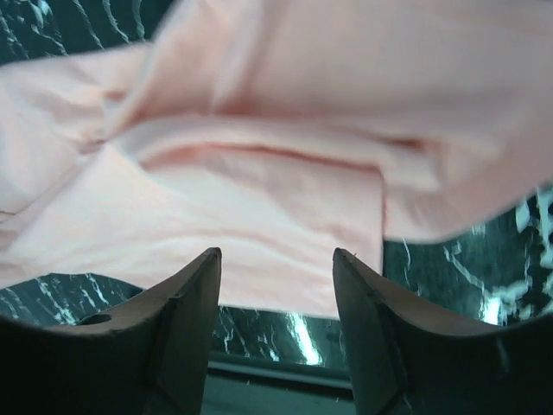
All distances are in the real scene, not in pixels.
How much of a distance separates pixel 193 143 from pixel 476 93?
0.506ft

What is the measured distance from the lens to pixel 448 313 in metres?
0.079

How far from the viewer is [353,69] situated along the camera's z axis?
18.8 cm

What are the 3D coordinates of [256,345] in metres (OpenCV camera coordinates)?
(-0.024, 0.138, 0.346)

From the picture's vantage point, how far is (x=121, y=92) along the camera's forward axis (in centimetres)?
24.9

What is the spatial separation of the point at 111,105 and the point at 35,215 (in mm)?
218

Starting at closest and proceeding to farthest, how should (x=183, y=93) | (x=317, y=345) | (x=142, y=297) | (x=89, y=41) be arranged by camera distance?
(x=142, y=297), (x=183, y=93), (x=89, y=41), (x=317, y=345)

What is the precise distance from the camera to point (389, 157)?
0.640 feet

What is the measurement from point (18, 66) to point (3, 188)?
0.531ft

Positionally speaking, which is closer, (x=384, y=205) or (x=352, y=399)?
(x=384, y=205)

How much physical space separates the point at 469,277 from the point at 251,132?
164 millimetres

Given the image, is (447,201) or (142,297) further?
(447,201)

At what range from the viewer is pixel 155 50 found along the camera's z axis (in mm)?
207

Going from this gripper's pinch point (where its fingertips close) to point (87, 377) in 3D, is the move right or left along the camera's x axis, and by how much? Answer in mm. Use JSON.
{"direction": "left", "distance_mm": 29}

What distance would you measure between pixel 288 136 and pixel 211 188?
63mm

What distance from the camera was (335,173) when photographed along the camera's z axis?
205 mm

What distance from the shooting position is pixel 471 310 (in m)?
0.226

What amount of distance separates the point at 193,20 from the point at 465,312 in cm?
25.5

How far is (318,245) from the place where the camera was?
0.243 m

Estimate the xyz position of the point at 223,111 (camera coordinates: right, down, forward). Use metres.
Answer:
(-0.037, -0.066, 0.222)

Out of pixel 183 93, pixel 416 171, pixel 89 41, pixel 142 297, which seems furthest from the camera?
pixel 89 41

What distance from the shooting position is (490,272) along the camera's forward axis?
208 mm

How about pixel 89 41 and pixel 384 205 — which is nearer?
pixel 384 205

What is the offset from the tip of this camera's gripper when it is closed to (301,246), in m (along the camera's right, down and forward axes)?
(0.018, 0.007, 0.107)

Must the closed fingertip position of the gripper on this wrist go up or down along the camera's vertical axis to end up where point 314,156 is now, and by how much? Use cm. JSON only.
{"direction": "up", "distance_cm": 5.2}

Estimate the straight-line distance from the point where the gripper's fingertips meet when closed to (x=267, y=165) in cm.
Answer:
7.5

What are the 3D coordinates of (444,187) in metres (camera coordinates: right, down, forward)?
(0.096, -0.014, 0.196)
